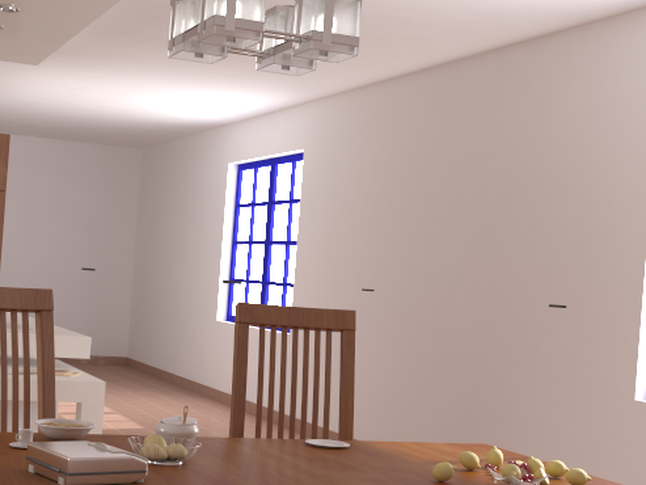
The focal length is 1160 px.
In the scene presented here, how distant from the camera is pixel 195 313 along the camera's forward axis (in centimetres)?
1105

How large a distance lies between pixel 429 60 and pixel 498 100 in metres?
0.68

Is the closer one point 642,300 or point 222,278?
point 642,300

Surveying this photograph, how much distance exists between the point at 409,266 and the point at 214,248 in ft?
12.3

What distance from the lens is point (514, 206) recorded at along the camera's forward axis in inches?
249

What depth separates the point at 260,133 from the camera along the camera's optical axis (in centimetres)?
988

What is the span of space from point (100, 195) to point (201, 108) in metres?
3.79

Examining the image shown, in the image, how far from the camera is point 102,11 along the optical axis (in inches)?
221

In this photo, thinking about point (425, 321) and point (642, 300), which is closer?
point (642, 300)

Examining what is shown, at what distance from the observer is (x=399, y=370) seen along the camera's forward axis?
7.32 meters

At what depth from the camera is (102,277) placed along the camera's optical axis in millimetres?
13092

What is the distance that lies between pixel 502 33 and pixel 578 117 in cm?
66

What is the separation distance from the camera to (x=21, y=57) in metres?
7.00

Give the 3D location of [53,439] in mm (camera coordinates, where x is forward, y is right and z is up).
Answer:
(2517, -596, -435)

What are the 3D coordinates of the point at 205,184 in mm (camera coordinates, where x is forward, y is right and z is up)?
(11117, -1132, 559)

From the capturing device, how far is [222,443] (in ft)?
8.79

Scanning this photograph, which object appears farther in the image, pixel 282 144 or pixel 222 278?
pixel 222 278

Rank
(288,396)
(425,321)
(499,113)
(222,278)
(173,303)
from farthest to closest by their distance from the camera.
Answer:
(173,303) > (222,278) > (288,396) > (425,321) > (499,113)

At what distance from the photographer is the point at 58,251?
1288cm

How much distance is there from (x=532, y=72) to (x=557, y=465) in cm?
399

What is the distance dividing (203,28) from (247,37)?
0.30 feet

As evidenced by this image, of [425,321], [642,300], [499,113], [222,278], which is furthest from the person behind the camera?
[222,278]

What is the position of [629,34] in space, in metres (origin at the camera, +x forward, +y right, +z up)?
(5.59, 1.42, 0.96)
